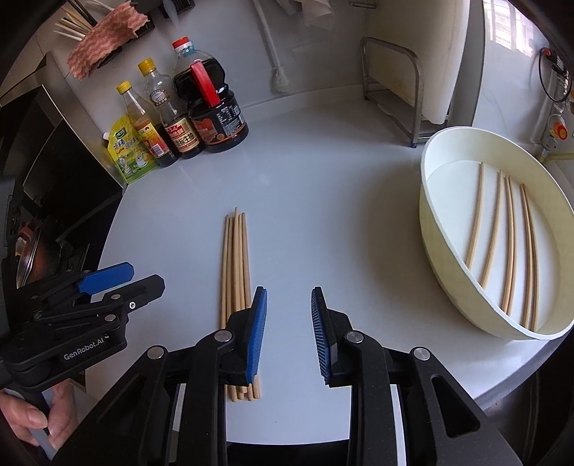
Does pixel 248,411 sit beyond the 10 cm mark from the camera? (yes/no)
Yes
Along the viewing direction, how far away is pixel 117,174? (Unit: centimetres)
44.7 cm
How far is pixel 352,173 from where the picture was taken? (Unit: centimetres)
30.6 cm
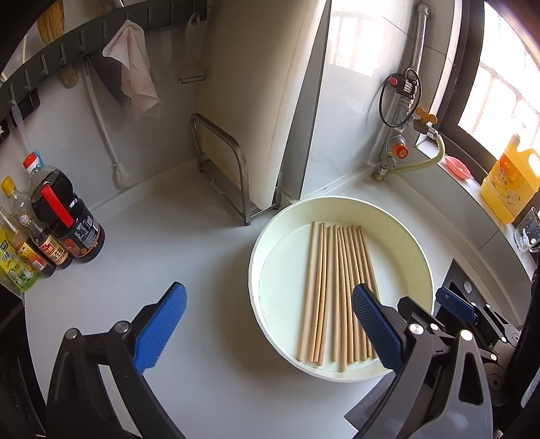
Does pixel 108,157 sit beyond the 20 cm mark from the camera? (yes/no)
Yes
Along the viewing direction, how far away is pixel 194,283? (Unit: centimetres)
32.2 cm
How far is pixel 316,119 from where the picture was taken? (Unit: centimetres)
25.9 cm
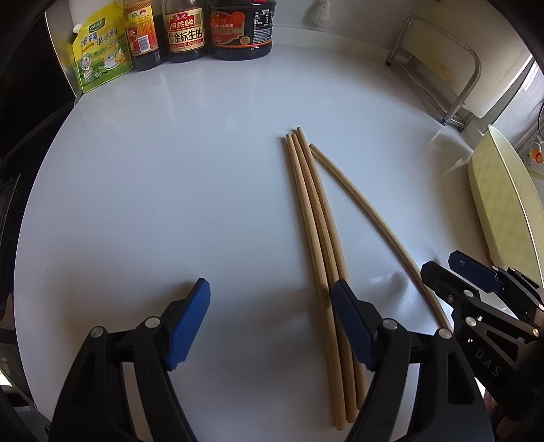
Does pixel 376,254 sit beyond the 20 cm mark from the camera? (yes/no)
No
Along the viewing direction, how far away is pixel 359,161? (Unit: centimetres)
17.4 cm
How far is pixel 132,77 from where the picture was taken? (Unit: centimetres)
22.4 cm
